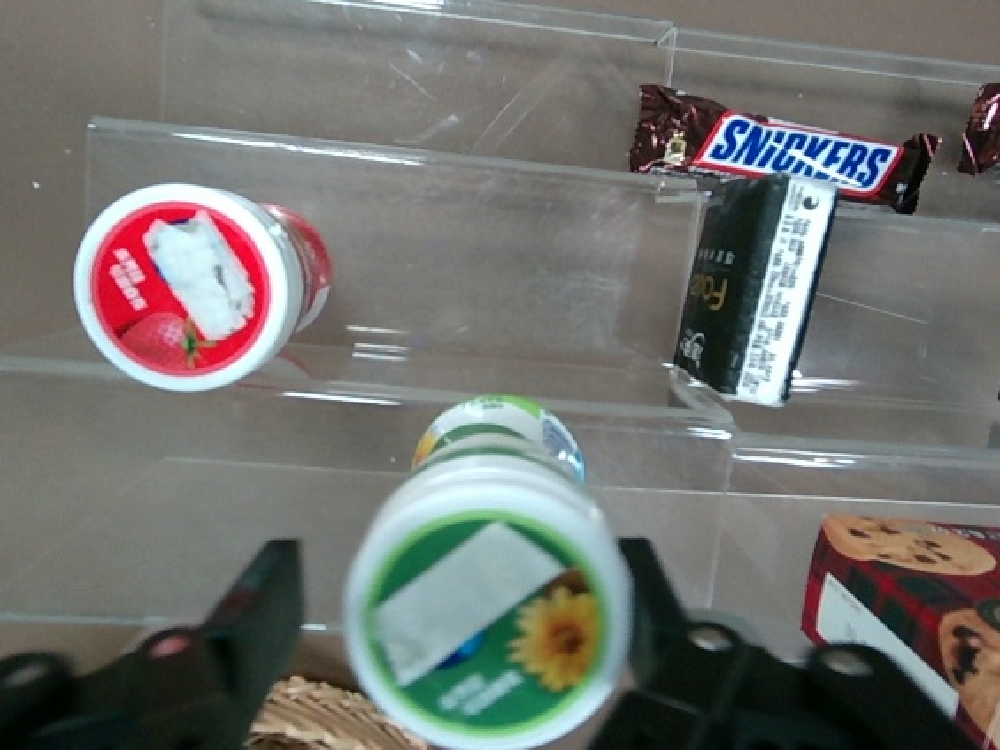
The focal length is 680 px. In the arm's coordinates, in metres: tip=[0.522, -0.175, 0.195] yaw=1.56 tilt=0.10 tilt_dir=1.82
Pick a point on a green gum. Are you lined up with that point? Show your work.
Green gum: at (487, 600)
Going straight down, the gripper lands at: (461, 560)
Error right in the image ~ 0.005 m
Error up in the image ~ 0.005 m, after correcting for the viewing angle (in raw pixels, the point is below the landing spot)
Image right, in the arm's axes = (cos(yaw), sin(yaw)) = (cos(1.56), sin(1.56)) = (0.011, 1.000)
Image up, in the arm's axes = (-sin(yaw), cos(yaw)) = (-1.000, 0.011)
Move = error right * image right + error up * image up = 0.005 * (0.011, 1.000) + 0.005 * (-1.000, 0.011) = (-0.005, 0.005) m
New position = tip + move = (0.522, -0.175) + (-0.005, 0.005) = (0.517, -0.170) m
Length of the move = sqrt((-0.005)**2 + 0.005**2) = 0.007 m
Lined up (within 0.02 m)? 0.007 < 0.02, so yes
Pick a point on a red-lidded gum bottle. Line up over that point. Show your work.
Red-lidded gum bottle: at (190, 285)
Going straight down, the gripper lands at: (461, 560)
Error right in the image ~ -0.067 m
Error up in the image ~ 0.063 m
Image right, in the arm's axes = (cos(yaw), sin(yaw)) = (cos(1.56), sin(1.56)) = (0.011, 1.000)
Image up, in the arm's axes = (-sin(yaw), cos(yaw)) = (-1.000, 0.011)
Move = error right * image right + error up * image up = -0.067 * (0.011, 1.000) + 0.063 * (-1.000, 0.011) = (-0.064, -0.066) m
New position = tip + move = (0.522, -0.175) + (-0.064, -0.066) = (0.458, -0.241) m
Length of the move = sqrt((-0.064)**2 + (-0.066)**2) = 0.092 m
Lined up already (within 0.02 m)? 0.092 >= 0.02, so no
